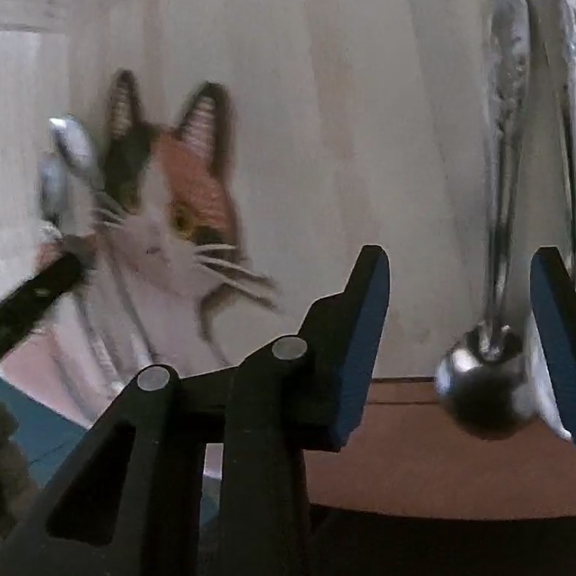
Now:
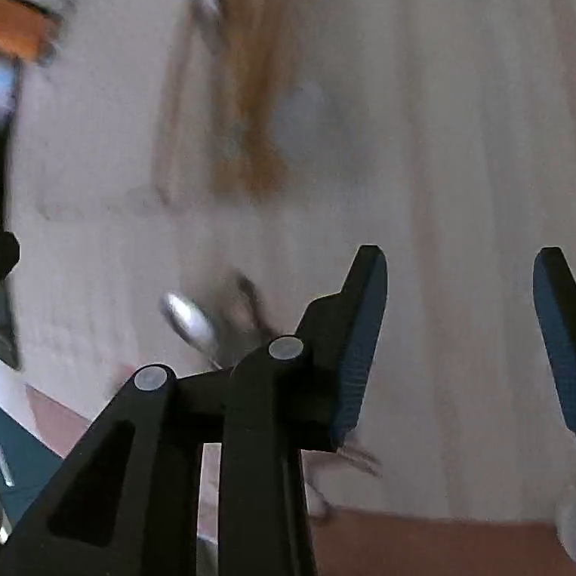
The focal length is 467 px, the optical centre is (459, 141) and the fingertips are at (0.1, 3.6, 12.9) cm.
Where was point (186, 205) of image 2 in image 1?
[73, 20]
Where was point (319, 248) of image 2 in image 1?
[197, 19]
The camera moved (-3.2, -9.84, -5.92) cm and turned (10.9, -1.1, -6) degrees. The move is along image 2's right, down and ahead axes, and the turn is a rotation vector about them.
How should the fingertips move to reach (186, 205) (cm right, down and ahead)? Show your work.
Same point in image 1: (73, 20)
Lens distortion: too large to triangulate
Estimated depth ≈ 27.7 cm
Right of the camera ≈ -18.6 cm
Down from the camera ≈ 4.4 cm
Offset = (right, down, depth) − fingertips = (-18.6, 4.4, 27.7) − (0.1, 3.6, 12.9) = (-18.7, 0.8, 14.8) cm
If I closed now, would that point be between the fingertips? no
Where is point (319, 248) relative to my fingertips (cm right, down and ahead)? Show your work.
Same point in image 1: (197, 19)
Lens distortion: too large to triangulate
Estimated depth ≈ 24.6 cm
Right of the camera ≈ -7.7 cm
Down from the camera ≈ 5.9 cm
Offset = (right, down, depth) − fingertips = (-7.7, 5.9, 24.6) − (0.1, 3.6, 12.9) = (-7.8, 2.3, 11.7) cm
If I closed now, would that point be between the fingertips? no
